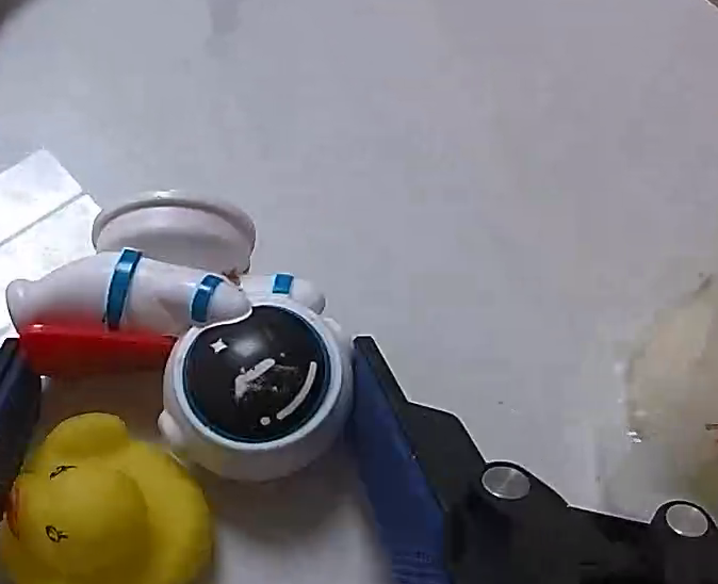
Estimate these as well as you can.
Query: Which is nearer in depth, the surface at (278, 553) or the table at (402, 61)?
Result: The surface at (278, 553)
Query: Tell me the distance between the camera and the yellow rubber duck at (109, 535). [centimetres]
Result: 9.1 centimeters
Query: For the log: distance between the yellow rubber duck at (109, 535) and the astronaut toy at (258, 386) in centimetres?
Result: 3.3 centimeters
Query: Does the surface at (624, 421) appear deeper in the image than the astronaut toy at (258, 386)?
Result: Yes
Query: distance camera the surface at (590, 425)
[centimetres]
Result: 14.1 centimeters
Query: camera distance: the surface at (205, 114) less than the surface at (15, 286)?
Result: No
Query: I want to know how far the surface at (355, 532) is from the camera. [centimetres]
Result: 11.9 centimeters
